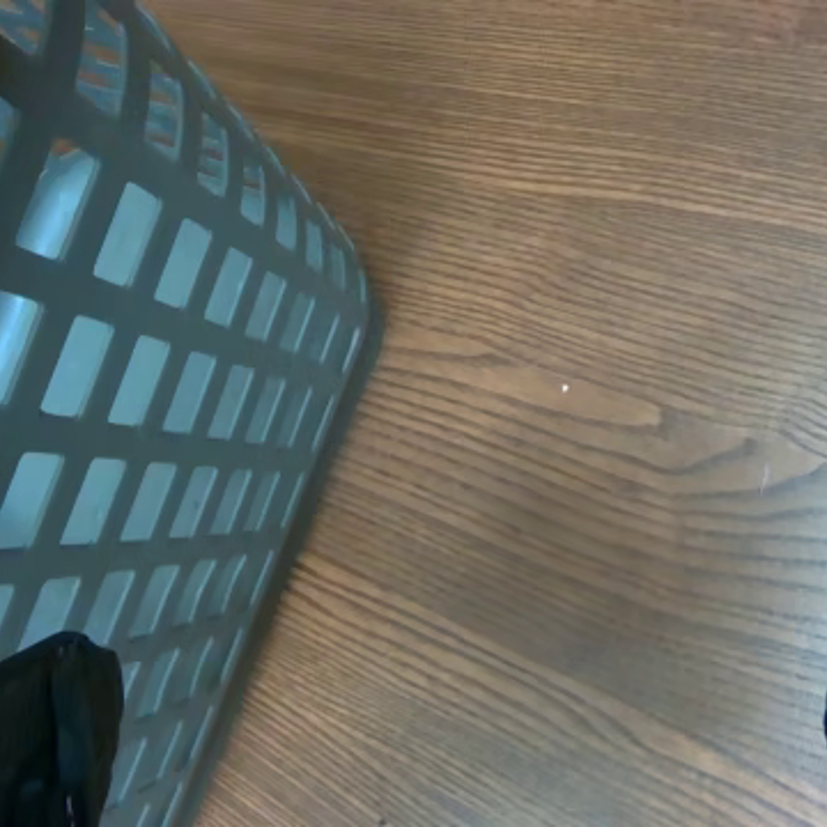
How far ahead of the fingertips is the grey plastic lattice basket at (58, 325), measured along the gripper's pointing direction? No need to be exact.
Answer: Still 4 inches.
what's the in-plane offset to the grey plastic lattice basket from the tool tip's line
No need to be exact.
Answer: Shift 4 inches left and 1 inch up.
